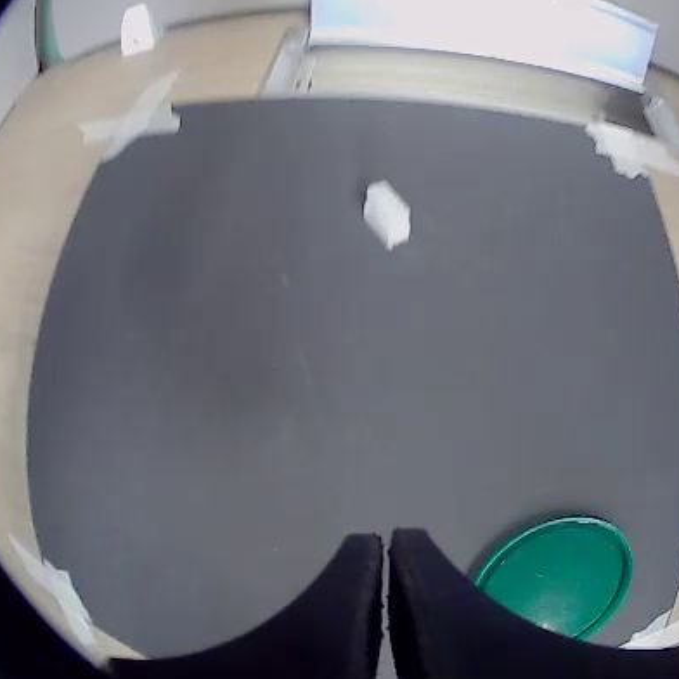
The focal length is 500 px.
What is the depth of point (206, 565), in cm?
16.5
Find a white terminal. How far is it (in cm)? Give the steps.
Pixel: (387, 215)
Opposite edges: (366, 188), (408, 240)
Apparent size = sqrt((408 - 366)^2 + (240 - 188)^2) = 67 px
Real size: about 3.3 cm
Distance from the camera = focal length * real size / apparent size = 500 * 3.3 / 67 = 24.6 cm
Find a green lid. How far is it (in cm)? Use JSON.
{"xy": [556, 572], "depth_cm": 17.5}
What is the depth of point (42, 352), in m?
0.200
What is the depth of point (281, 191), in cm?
26.4
